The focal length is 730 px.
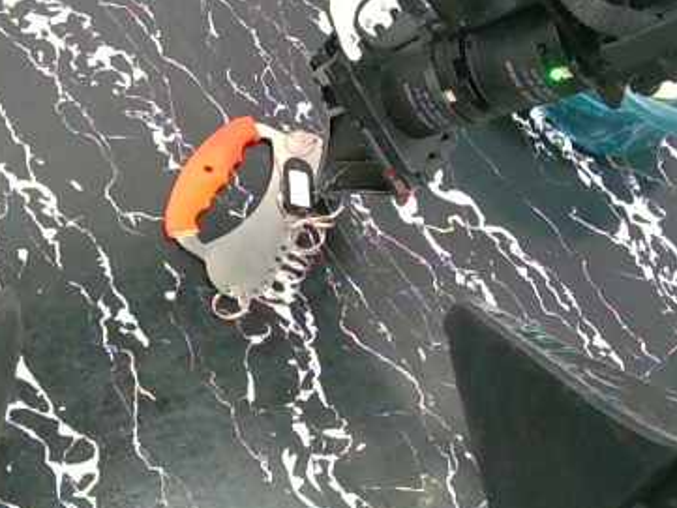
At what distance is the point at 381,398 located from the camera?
1.484ft

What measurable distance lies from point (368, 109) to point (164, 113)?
0.172m

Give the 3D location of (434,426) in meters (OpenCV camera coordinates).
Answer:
(0.056, 0.103, 0.456)

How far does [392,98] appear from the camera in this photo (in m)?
0.399

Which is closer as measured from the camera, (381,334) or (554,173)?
(381,334)

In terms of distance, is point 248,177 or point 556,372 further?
point 248,177

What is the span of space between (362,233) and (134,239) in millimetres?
157

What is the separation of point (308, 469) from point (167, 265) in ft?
0.477

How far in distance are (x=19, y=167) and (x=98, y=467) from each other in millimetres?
193

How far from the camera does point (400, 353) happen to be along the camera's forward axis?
18.61 inches

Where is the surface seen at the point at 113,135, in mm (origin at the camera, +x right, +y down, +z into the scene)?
(-151, -79, 475)

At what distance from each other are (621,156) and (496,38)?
33.5 cm

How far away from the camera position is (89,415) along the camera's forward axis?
38.2 cm

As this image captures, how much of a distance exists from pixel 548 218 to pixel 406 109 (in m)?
0.226

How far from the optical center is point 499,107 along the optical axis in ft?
1.232

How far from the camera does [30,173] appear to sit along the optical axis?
1.440 feet

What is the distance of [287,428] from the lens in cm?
42.1

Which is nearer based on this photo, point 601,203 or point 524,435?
point 524,435

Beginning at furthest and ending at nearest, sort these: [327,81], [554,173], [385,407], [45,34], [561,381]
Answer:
[554,173] > [45,34] > [385,407] > [327,81] > [561,381]

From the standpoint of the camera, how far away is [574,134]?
63.0 cm

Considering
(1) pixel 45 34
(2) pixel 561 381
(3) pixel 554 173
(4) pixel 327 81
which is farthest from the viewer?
(3) pixel 554 173

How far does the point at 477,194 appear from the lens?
0.566 m

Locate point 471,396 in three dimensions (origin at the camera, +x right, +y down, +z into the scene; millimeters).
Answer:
(24, 26, 139)
